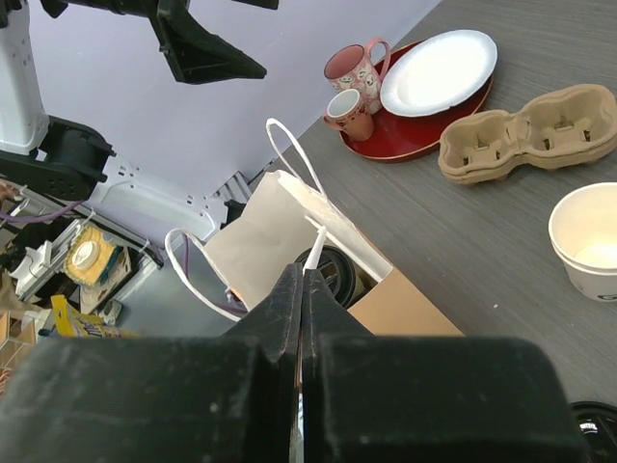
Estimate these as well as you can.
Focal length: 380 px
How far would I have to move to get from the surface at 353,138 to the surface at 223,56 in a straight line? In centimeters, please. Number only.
44.2
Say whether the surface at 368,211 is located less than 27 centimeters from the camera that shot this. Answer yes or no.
No
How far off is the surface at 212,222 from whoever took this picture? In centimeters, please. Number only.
59.9
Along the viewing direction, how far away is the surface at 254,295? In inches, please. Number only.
16.3
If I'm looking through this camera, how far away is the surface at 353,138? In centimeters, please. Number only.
75.1
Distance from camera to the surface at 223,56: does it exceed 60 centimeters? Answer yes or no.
No
